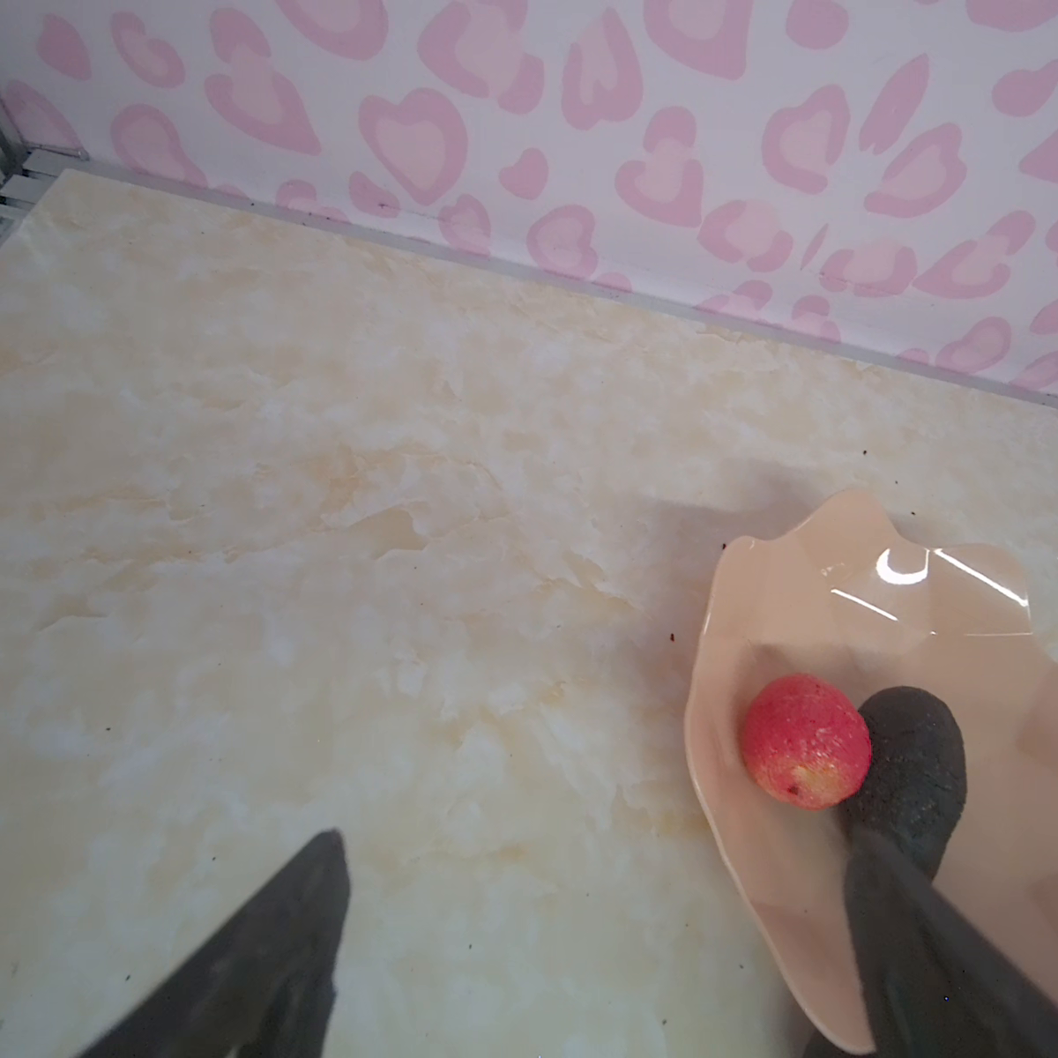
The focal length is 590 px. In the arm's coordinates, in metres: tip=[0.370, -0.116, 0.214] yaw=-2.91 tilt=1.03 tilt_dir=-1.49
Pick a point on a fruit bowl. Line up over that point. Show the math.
Fruit bowl: at (845, 604)
Where the gripper would land: (476, 903)
Error right in the image ≈ 0.198 m
Error up in the image ≈ 0.140 m
Image right, in the arm's axes = (cos(yaw), sin(yaw)) = (cos(-2.91), sin(-2.91)) = (-0.973, -0.230)
Image up, in the arm's axes = (-sin(yaw), cos(yaw)) = (0.230, -0.973)
Move = error right * image right + error up * image up = 0.198 * (-0.973, -0.230) + 0.140 * (0.230, -0.973) = (-0.160, -0.182) m
Target = tip + move = (0.370, -0.116) + (-0.160, -0.182) = (0.210, -0.298) m
Length of the move = sqrt((-0.160)^2 + (-0.182)^2) = 0.242 m
Lined up before the move (within 0.02 m)? 0.242 >= 0.02, so no
